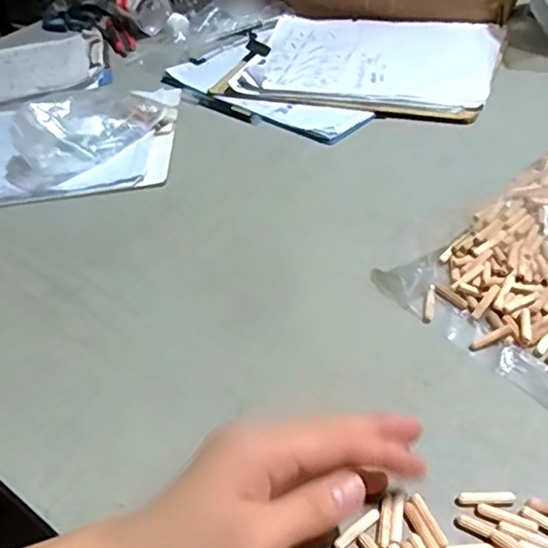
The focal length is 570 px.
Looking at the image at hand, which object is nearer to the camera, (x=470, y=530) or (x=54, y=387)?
(x=470, y=530)

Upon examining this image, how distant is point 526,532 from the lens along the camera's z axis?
0.295m

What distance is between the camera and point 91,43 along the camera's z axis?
0.915 metres

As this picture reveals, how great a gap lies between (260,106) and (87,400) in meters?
0.424

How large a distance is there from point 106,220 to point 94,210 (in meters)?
0.028

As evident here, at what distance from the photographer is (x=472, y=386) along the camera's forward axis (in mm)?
371

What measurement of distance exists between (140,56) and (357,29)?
0.327 meters

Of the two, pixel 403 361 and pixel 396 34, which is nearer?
pixel 403 361

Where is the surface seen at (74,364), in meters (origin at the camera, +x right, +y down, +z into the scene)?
(-0.150, 0.068, 0.431)

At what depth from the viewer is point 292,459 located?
0.920 ft

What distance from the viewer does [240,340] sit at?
420mm

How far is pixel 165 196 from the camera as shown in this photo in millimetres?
576

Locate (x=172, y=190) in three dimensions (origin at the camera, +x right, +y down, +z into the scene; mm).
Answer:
(-104, -85, 586)

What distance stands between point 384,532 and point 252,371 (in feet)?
0.461

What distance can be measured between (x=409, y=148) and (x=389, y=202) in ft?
0.300

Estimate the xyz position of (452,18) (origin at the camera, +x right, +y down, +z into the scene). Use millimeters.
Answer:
(248, -355, 799)

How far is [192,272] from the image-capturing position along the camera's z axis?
0.476 metres

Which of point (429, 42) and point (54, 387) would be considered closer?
point (54, 387)

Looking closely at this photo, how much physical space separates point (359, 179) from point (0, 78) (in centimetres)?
61.8

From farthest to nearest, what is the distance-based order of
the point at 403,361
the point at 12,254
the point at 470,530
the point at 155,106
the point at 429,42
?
1. the point at 429,42
2. the point at 155,106
3. the point at 12,254
4. the point at 403,361
5. the point at 470,530

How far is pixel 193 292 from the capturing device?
0.459 metres

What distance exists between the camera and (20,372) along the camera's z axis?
1.408 ft

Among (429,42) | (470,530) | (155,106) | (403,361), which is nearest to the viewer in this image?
(470,530)
